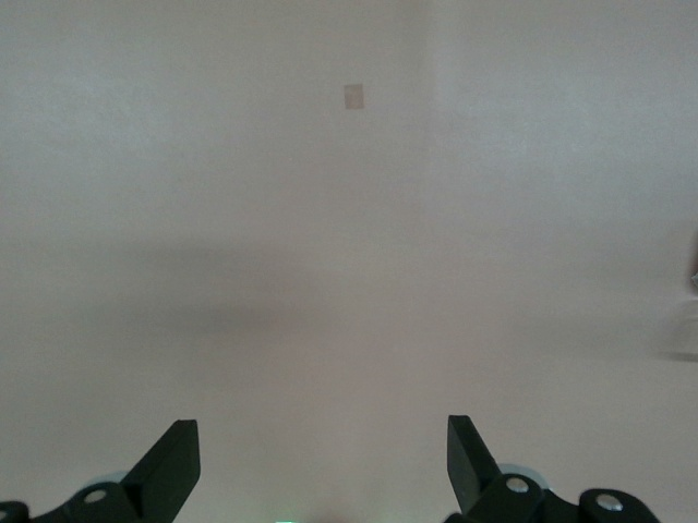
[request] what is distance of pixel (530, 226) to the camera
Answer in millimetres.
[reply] About 560 millimetres.
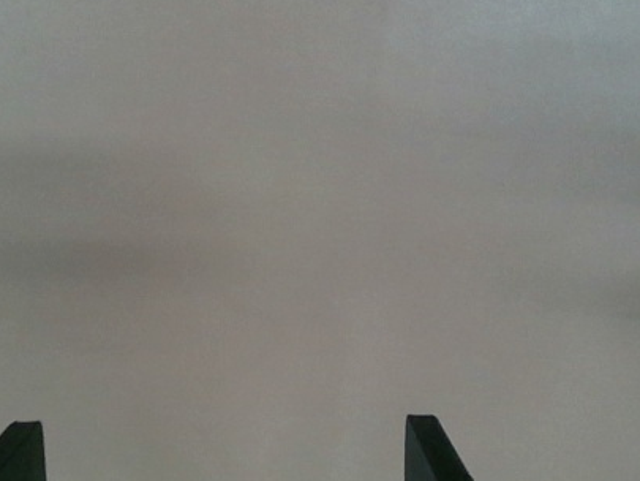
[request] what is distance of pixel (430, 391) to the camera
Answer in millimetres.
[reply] About 640 millimetres.
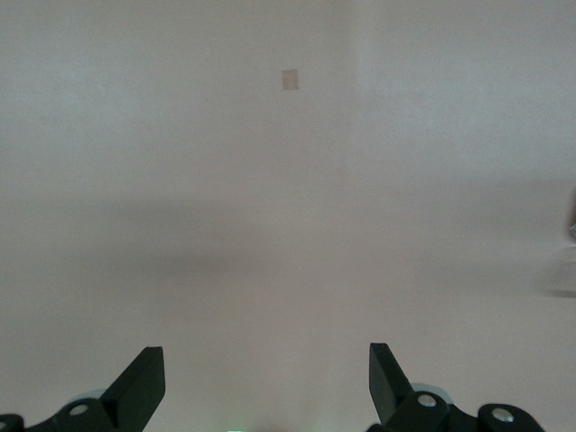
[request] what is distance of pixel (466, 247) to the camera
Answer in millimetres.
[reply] About 578 millimetres.
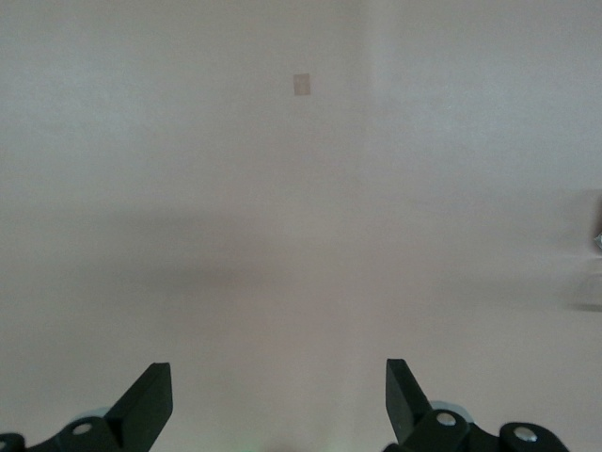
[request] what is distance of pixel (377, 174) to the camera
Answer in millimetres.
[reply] About 557 millimetres.
